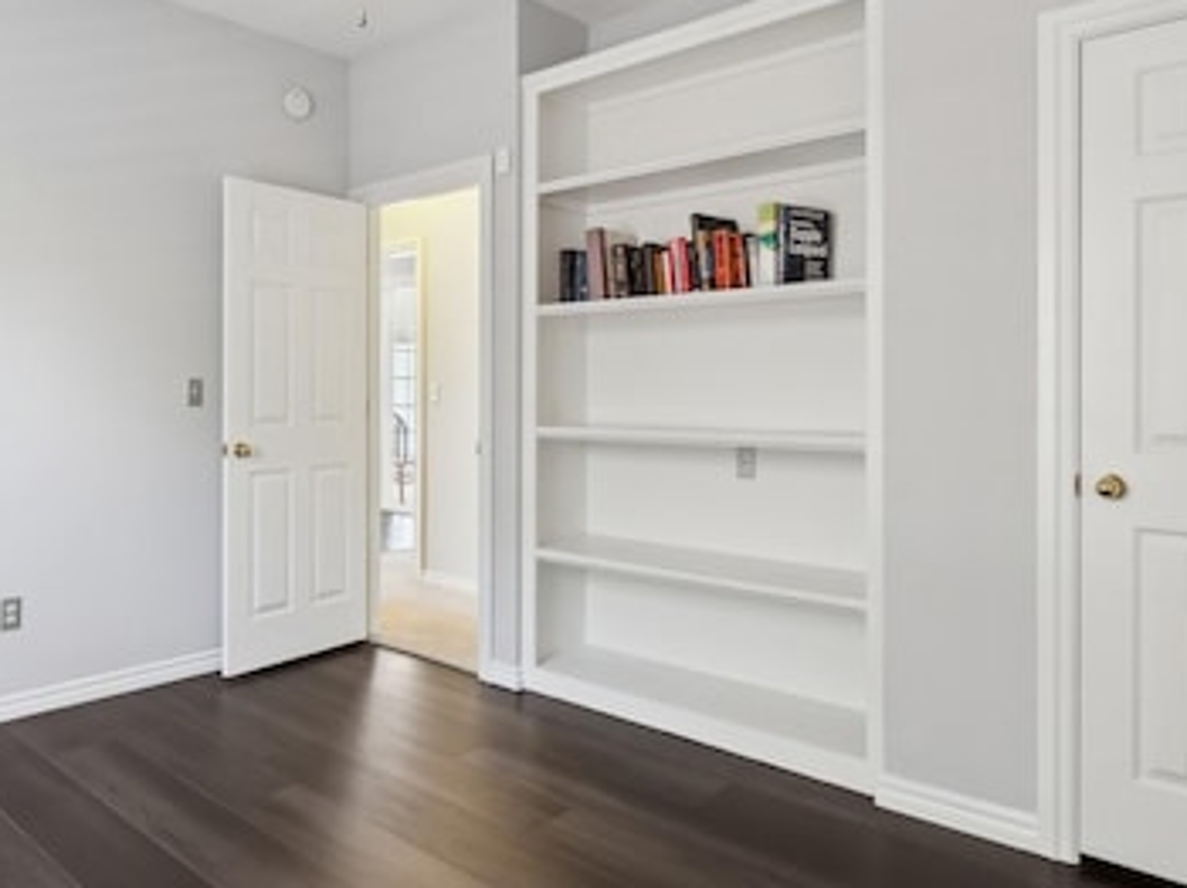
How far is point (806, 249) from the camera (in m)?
2.988
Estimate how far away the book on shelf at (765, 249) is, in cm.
301.0
